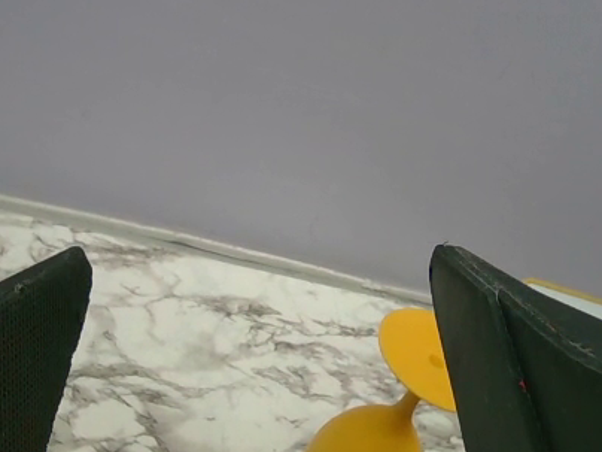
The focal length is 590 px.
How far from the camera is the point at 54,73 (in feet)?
2.02

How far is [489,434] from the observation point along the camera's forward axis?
0.11m

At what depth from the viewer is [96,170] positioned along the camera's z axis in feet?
2.27

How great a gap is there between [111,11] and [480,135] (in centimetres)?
45.0

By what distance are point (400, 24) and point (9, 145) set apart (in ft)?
1.52

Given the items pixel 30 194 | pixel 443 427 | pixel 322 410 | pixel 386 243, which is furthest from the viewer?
pixel 386 243

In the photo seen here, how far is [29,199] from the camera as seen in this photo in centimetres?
70.2

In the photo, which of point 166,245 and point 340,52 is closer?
point 340,52

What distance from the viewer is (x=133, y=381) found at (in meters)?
0.54

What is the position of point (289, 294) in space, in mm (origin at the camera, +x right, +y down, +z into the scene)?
(-14, 84, 729)

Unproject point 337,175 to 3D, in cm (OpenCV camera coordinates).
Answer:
(4.5, -6.4, 72.8)

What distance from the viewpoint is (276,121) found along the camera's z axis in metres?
0.68

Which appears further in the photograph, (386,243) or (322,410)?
(386,243)

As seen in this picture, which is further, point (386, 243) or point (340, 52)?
point (386, 243)

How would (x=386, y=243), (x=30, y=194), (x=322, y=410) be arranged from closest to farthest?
(x=322, y=410) < (x=30, y=194) < (x=386, y=243)

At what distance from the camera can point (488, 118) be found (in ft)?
2.30

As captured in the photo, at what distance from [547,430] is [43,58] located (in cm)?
63.9

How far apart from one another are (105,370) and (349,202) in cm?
36.1

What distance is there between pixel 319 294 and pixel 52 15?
445 mm

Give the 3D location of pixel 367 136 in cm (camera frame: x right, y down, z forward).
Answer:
(8.0, -10.8, 70.1)

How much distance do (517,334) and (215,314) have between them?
57.5 centimetres

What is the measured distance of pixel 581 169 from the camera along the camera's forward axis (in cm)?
75.9

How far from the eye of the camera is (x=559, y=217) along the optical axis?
0.80m
